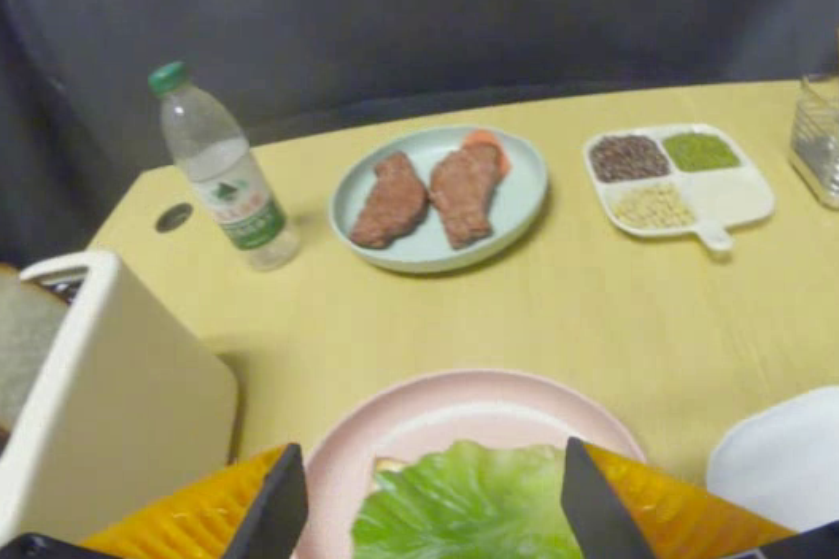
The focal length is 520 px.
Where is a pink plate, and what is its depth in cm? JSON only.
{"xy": [509, 408], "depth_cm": 32.1}
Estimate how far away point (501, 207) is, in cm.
49.4
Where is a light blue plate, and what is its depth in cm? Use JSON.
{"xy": [417, 254], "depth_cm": 46.6}
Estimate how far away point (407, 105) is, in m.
0.765
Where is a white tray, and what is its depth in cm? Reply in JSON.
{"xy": [726, 194], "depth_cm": 42.9}
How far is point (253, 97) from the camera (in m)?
0.755
